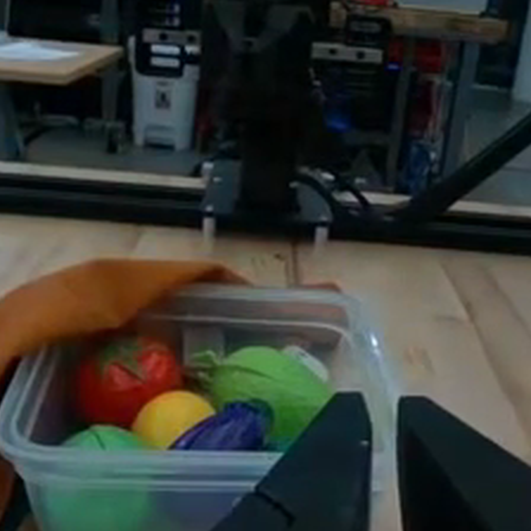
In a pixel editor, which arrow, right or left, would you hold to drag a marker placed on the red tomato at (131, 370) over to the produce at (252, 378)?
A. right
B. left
A
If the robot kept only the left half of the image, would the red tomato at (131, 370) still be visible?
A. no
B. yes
B
